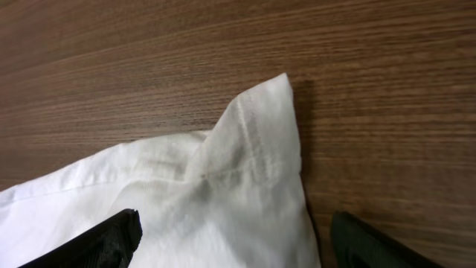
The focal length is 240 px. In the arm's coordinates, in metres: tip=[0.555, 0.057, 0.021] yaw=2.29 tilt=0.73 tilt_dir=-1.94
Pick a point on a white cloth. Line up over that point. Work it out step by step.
White cloth: at (209, 182)
Going straight down, the gripper lands at: (256, 214)
Offset right in the image ≈ -0.026 m
Offset up in the image ≈ 0.016 m
Image right, in the arm's axes = (cos(yaw), sin(yaw)) = (cos(2.29), sin(2.29)) = (-0.659, 0.752)
Image up, in the arm's axes = (-sin(yaw), cos(yaw)) = (-0.752, -0.659)
Move = offset right × image right + offset up × image up = -0.026 × (-0.659, 0.752) + 0.016 × (-0.752, -0.659) = (0.005, -0.030) m
Target = tip + move = (0.555, 0.057) + (0.005, -0.030) = (0.560, 0.027) m
Length of the move = √(0.005² + (-0.030)²) = 0.030 m
Lined up to begin with (within 0.02 m)? 0.030 ≥ 0.02, so no
